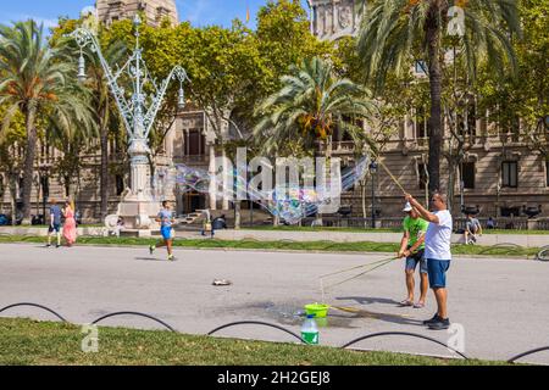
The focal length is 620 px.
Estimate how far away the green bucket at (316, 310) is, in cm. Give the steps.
Endpoints: (304, 308), (328, 312)
True size ≈ 32.0 cm
Apparent size = √((328 - 304)² + (312 - 308)²) = 24 px
Distance from the camera = focal length × true size / apparent size = 620 × 32.0 / 24 = 826.7 cm
